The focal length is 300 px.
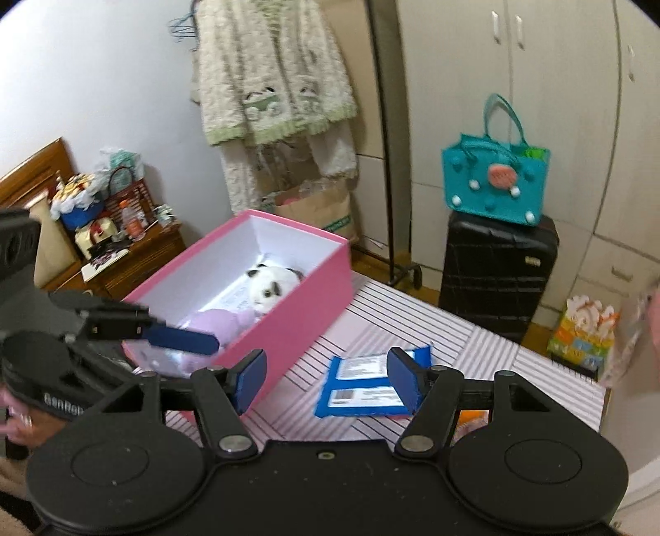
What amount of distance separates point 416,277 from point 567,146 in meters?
0.861

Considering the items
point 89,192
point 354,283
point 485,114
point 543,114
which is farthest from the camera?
point 89,192

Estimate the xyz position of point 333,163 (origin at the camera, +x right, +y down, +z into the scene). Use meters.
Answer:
(0.035, -0.529, 1.252)

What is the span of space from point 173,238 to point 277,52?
2.690ft

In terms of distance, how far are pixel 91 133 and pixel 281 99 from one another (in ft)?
2.942

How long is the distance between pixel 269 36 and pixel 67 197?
0.951 m

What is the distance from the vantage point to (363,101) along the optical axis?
107.9 cm

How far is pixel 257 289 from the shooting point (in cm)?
41.2

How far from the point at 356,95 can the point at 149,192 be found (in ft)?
3.441

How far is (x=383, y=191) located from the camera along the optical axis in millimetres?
1316

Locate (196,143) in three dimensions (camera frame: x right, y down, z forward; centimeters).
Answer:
(-66.5, -73.8, 136.7)

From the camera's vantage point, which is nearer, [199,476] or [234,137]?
[199,476]

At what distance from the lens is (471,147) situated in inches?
27.92

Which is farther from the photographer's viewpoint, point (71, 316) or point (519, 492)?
point (71, 316)

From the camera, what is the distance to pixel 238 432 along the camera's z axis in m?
0.061

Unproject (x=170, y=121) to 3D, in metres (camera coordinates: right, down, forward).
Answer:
(-0.755, -0.804, 1.210)

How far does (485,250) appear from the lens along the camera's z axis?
81.0cm

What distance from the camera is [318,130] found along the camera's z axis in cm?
105.1

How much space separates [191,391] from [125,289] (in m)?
1.235

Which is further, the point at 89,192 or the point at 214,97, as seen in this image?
the point at 89,192

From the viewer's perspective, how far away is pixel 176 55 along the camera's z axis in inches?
40.74

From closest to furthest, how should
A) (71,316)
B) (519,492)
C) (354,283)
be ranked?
1. (519,492)
2. (71,316)
3. (354,283)

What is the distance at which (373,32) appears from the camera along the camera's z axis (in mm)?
592
